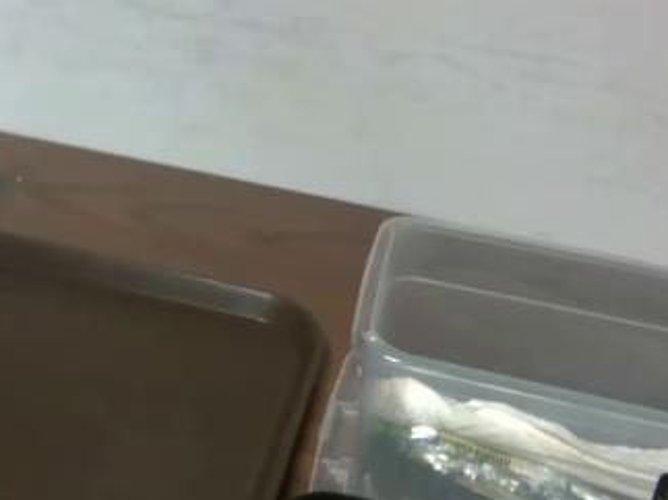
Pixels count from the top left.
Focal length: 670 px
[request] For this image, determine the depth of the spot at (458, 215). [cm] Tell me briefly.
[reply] The spot at (458, 215) sits 61.3 cm from the camera.
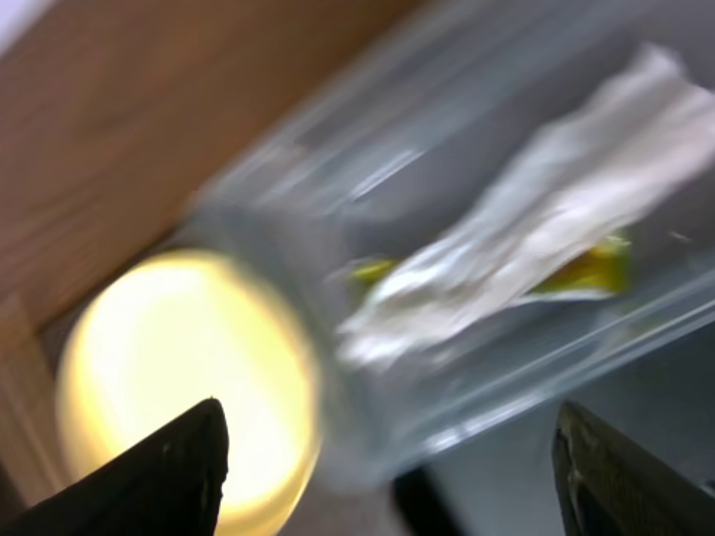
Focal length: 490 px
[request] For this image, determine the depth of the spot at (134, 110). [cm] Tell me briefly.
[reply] The spot at (134, 110) sits 35.1 cm from the camera.
